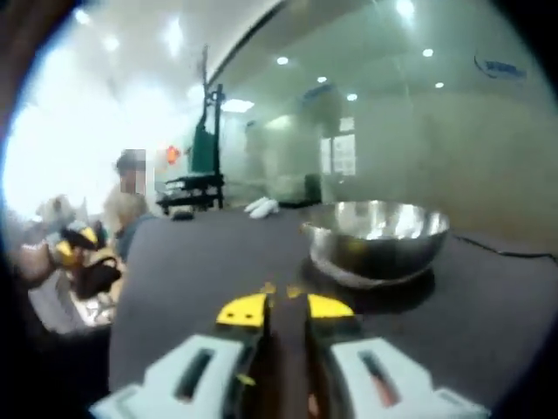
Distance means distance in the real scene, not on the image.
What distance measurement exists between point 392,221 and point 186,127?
10.460 ft

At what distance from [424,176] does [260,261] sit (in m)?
0.517

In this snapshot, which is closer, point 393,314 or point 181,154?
point 393,314

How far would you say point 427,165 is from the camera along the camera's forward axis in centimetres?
41.8

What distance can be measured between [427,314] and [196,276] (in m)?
0.300

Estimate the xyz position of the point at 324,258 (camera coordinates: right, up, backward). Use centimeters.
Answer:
(3.7, -4.5, -16.9)

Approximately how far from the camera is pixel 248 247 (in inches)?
13.99

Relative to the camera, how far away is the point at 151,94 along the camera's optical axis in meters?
1.926

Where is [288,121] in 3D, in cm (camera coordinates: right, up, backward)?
(0.8, 47.5, -88.7)

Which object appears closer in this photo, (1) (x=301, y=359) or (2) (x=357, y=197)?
(1) (x=301, y=359)

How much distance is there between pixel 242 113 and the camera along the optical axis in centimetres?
127.1

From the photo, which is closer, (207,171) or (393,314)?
(393,314)

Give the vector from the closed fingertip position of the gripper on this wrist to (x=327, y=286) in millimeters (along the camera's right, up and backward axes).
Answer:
(40, -38, -85)

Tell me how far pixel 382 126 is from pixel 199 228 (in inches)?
26.49

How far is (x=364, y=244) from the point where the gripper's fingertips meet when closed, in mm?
58

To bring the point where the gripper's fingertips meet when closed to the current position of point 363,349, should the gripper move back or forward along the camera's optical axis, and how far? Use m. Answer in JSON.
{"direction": "back", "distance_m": 0.079}

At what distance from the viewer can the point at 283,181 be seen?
1005 millimetres

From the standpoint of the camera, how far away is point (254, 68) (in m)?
1.068

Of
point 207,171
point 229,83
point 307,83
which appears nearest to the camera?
point 307,83

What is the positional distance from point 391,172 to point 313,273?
470 mm

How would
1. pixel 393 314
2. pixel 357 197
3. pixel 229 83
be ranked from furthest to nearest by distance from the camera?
pixel 229 83 > pixel 357 197 > pixel 393 314

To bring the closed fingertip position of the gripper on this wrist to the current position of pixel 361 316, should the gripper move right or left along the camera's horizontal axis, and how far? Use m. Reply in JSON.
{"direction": "right", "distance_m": 0.063}

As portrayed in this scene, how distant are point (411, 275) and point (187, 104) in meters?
3.260

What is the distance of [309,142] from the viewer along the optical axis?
2.620 feet

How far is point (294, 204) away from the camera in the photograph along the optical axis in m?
0.777

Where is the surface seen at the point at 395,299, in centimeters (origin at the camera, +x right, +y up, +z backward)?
(12.4, -10.0, -16.5)

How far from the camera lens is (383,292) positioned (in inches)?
7.18
